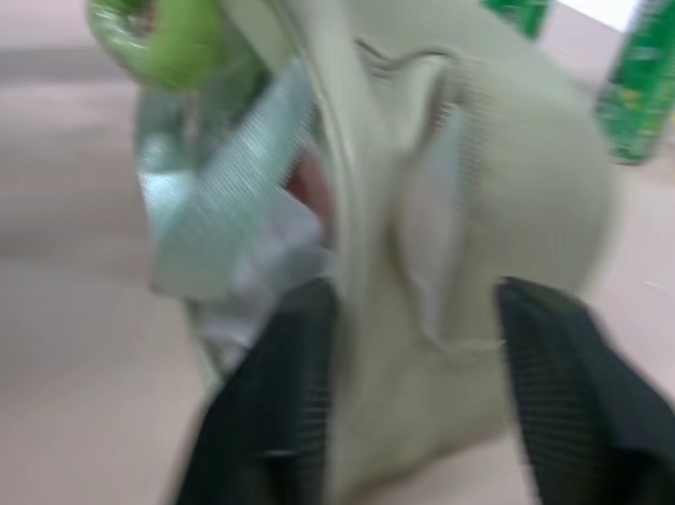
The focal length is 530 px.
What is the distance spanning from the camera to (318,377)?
0.242ft

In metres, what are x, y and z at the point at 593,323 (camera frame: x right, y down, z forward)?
(0.037, 0.010, 0.075)

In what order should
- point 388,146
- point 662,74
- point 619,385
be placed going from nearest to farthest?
point 619,385, point 388,146, point 662,74

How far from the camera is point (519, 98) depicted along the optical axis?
0.359ft

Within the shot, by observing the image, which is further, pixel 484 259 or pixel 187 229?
pixel 187 229

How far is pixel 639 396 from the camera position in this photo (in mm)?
64

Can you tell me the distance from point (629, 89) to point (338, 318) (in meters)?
0.37

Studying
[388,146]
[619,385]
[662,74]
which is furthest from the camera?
[662,74]

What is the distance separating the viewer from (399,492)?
19.6 centimetres

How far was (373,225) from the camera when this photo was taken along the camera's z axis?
3.78 inches

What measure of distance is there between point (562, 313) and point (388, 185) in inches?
1.54

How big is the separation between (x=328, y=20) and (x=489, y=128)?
4.0 cm

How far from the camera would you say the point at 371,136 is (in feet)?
0.32

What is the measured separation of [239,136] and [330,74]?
0.145ft

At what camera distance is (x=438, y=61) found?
109 mm

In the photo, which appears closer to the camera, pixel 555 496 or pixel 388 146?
pixel 555 496

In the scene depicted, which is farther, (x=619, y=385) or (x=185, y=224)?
(x=185, y=224)

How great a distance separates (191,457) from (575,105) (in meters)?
0.10

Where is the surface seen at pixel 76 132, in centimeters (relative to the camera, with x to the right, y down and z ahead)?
(-17.2, -7.9, 35.5)

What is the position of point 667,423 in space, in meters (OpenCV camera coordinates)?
(0.040, 0.021, 0.062)

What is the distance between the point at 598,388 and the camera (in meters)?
0.07

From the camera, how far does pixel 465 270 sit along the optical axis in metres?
0.11

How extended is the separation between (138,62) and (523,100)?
0.489 ft
